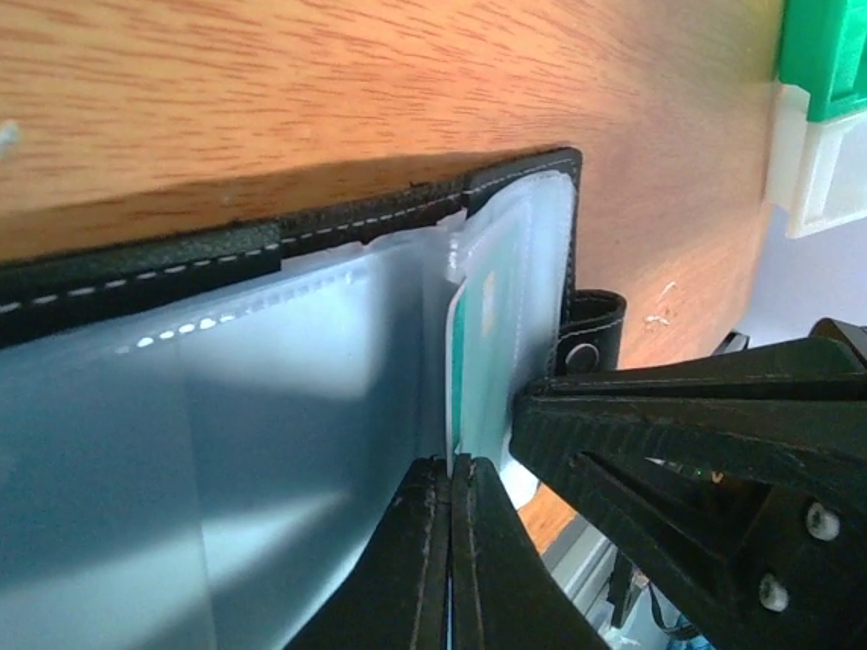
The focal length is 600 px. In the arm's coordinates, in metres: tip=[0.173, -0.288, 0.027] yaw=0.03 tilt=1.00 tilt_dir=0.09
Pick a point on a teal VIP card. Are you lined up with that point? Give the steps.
Teal VIP card: at (487, 305)
Going straight down, the gripper lands at: (378, 457)
Gap right in the picture ≈ 0.030 m
Gap up in the picture ≈ 0.019 m
Picture right, in the arm's axes = (cos(yaw), sin(yaw)) = (cos(0.03), sin(0.03)) = (1.000, 0.030)
Picture up, in the arm's axes = (-sin(yaw), cos(yaw)) = (-0.030, 1.000)
Move = gap right * picture right + gap up * picture up = 0.030 * (1.000, 0.030) + 0.019 * (-0.030, 1.000) = (0.029, 0.020) m
Target = tip + move = (0.173, -0.288) + (0.029, 0.020) = (0.202, -0.268) m
Length of the move = sqrt(0.029^2 + 0.020^2) = 0.035 m
Lined up (within 0.02 m)? 0.035 >= 0.02, so no
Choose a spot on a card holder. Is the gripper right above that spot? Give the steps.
Card holder: at (203, 411)
Going straight down, the gripper lands at: (378, 457)
Gap right in the picture ≈ -0.030 m
Gap up in the picture ≈ 0.027 m
Picture right, in the arm's axes = (cos(yaw), sin(yaw)) = (cos(0.03), sin(0.03)) = (1.000, 0.030)
Picture up, in the arm's axes = (-sin(yaw), cos(yaw)) = (-0.030, 1.000)
Move = gap right * picture right + gap up * picture up = -0.030 * (1.000, 0.030) + 0.027 * (-0.030, 1.000) = (-0.031, 0.026) m
Target = tip + move = (0.173, -0.288) + (-0.031, 0.026) = (0.142, -0.262) m
Length of the move = sqrt((-0.031)^2 + 0.026^2) = 0.040 m
Lined up (within 0.02 m)? 0.040 >= 0.02, so no
